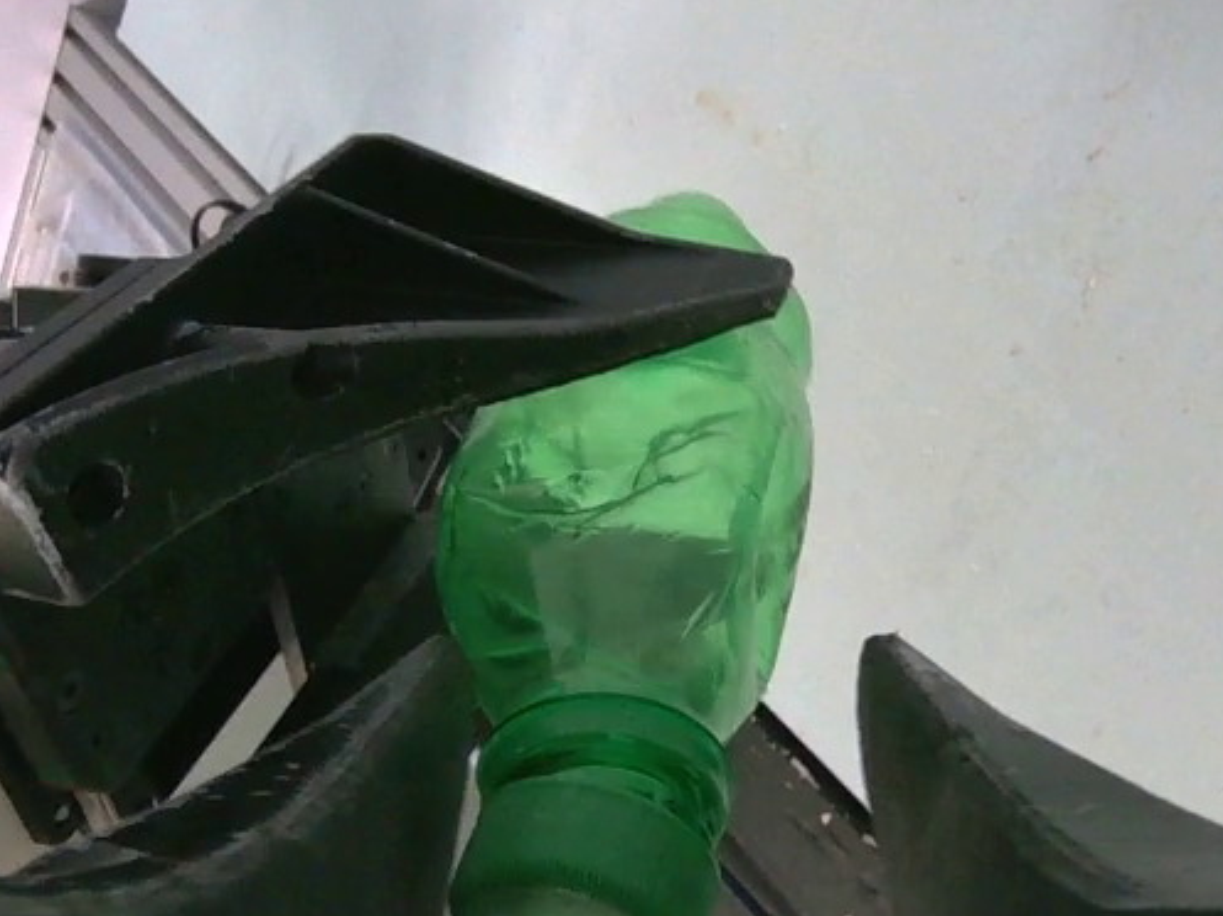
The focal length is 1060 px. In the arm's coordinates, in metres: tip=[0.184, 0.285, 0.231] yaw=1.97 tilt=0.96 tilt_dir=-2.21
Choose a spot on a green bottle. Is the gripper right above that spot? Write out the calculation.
Green bottle: pixel (626, 493)
Spot straight below the gripper: (663, 653)
Gap right in the image ≈ -0.005 m
Gap up in the image ≈ 0.023 m
Image right, in the arm's axes = (cos(yaw), sin(yaw)) = (cos(1.97), sin(1.97)) = (-0.389, 0.921)
Image up, in the arm's axes = (-sin(yaw), cos(yaw)) = (-0.921, -0.389)
Move = gap right · image right + gap up · image up = -0.005 · (-0.389, 0.921) + 0.023 · (-0.921, -0.389) = (-0.019, -0.014) m
New position = tip + move = (0.184, 0.285) + (-0.019, -0.014) = (0.165, 0.271) m
Distance to move = √((-0.019)² + (-0.014)²) = 0.024 m
Lined up (within 0.02 m)? 0.024 ≥ 0.02, so no
